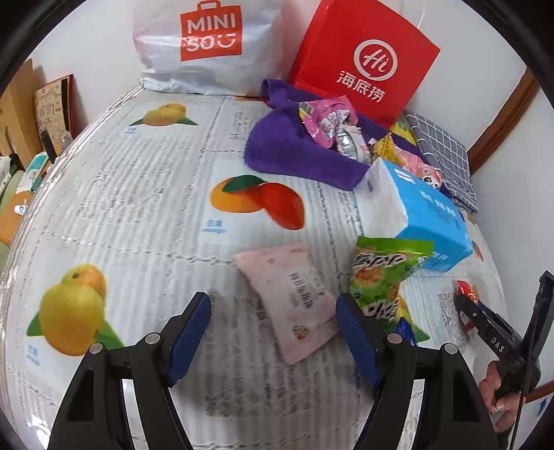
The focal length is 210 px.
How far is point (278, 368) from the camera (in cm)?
10.9
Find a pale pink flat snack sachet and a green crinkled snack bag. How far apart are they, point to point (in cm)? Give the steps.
Pale pink flat snack sachet: pixel (289, 298), depth ≈ 12.3 cm
Green crinkled snack bag: pixel (383, 277), depth ≈ 12.6 cm
Offset across the image ≈ 6.4 cm
Depth offset = 12.6 − 12.3 = 0.3 cm
Distance = √(offset across the image² + depth offset²) = √(6.4² + 0.3²) = 6.4 cm
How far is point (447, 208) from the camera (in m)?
0.183
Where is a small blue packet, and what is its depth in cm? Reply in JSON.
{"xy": [405, 331], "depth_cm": 12.6}
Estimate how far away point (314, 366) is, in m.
0.115
